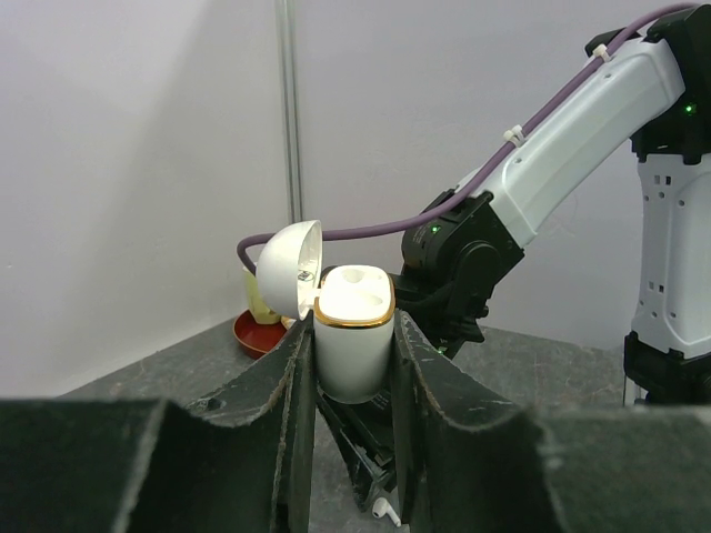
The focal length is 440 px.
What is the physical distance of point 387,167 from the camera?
913 mm

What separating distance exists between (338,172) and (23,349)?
0.655 metres

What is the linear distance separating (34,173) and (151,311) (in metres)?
0.288

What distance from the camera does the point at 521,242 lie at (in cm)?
31.7

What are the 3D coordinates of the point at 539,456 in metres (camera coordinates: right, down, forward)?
(0.013, 0.014, 0.032)

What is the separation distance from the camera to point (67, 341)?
0.665 metres

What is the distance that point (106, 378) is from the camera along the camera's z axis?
67.6 centimetres

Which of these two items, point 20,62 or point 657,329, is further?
point 20,62

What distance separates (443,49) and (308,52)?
316 mm

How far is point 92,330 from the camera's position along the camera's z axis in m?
0.696

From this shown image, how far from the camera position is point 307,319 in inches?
5.04

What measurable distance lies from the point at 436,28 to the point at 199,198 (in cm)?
54.2

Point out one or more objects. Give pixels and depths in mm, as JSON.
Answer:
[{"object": "lid", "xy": [287, 267], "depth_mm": 111}, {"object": "charging case", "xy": [356, 317], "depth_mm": 112}]

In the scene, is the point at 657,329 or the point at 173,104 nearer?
the point at 657,329

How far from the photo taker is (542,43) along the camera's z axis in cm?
70.3

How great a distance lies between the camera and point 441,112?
2.696 feet

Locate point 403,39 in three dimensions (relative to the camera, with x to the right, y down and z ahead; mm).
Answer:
(80, -436, 824)

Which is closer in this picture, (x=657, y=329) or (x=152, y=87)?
(x=657, y=329)
